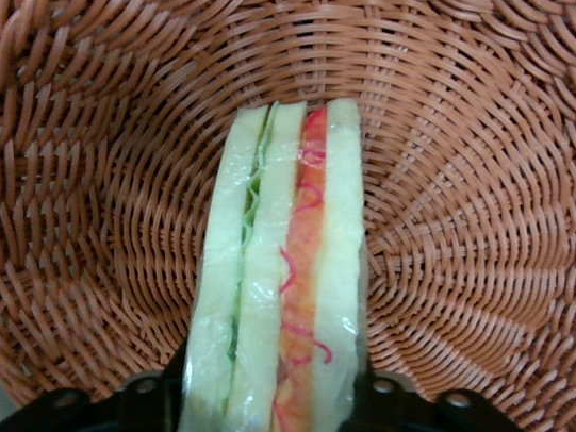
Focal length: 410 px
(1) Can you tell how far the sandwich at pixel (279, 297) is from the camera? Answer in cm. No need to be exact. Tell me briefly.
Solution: The camera is separated from the sandwich at pixel (279, 297) by 12 centimetres.
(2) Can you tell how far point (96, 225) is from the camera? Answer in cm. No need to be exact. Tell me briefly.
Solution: The camera is separated from point (96, 225) by 20 centimetres.
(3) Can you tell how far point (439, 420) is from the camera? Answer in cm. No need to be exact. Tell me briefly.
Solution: The camera is separated from point (439, 420) by 10 centimetres.
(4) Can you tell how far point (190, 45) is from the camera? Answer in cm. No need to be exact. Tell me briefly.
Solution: The camera is separated from point (190, 45) by 16 centimetres.
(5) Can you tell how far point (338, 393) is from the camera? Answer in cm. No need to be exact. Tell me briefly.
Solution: The camera is separated from point (338, 393) by 11 centimetres.
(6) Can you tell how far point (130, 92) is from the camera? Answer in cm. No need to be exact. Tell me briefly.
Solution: The camera is separated from point (130, 92) by 17 centimetres.
